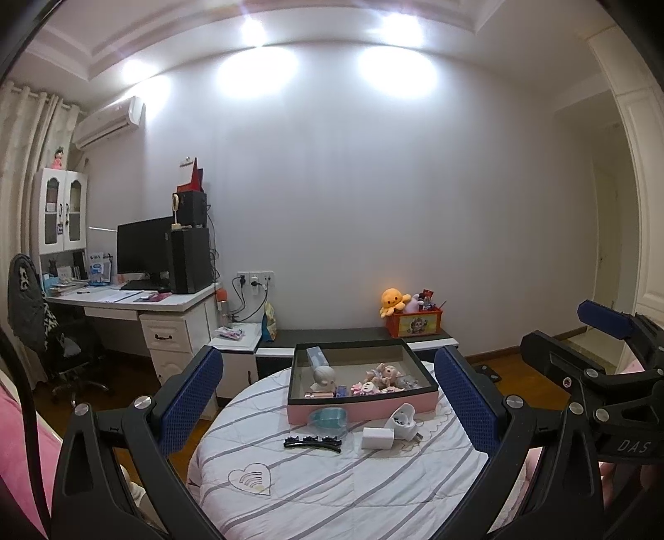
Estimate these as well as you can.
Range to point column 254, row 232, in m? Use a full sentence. Relative to the camera, point column 254, row 232 sits at a depth of 1.521 metres.
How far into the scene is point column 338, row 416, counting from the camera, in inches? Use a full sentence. From the lens, point column 338, row 416 is about 14.0 inches away.
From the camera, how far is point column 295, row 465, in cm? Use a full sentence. The camera is separated from point column 295, row 465 by 29.0 centimetres.
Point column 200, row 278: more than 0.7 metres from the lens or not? Yes.
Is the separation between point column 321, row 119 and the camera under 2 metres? Yes.
